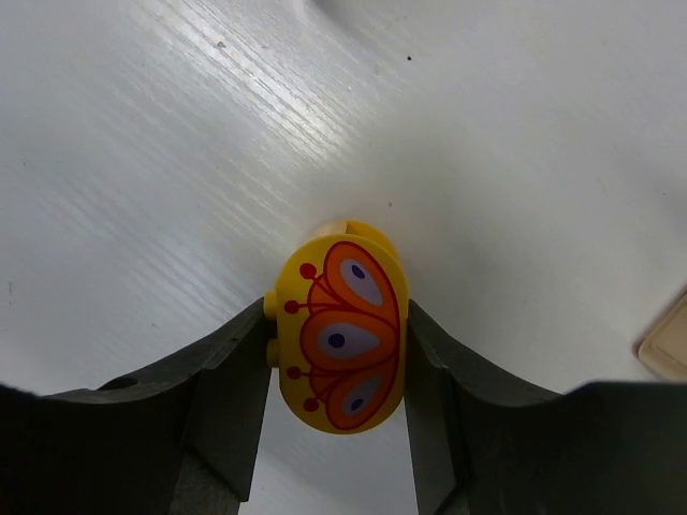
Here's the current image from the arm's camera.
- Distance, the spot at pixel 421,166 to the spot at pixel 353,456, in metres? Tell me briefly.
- The distance from the spot at pixel 421,166 to the spot at pixel 353,456 is 0.117 m.
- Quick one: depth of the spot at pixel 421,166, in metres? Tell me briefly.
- From the viewpoint of this photo, the spot at pixel 421,166 is 0.147 m away.
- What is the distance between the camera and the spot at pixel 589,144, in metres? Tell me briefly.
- The z-distance from the camera to the spot at pixel 589,144 is 0.145 m.
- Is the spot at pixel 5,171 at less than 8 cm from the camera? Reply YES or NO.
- NO
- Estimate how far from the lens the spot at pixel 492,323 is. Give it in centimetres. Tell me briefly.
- Measured from the camera, the spot at pixel 492,323 is 15.8 cm away.
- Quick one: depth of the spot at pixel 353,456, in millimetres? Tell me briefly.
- The spot at pixel 353,456 is at a depth of 169 mm.
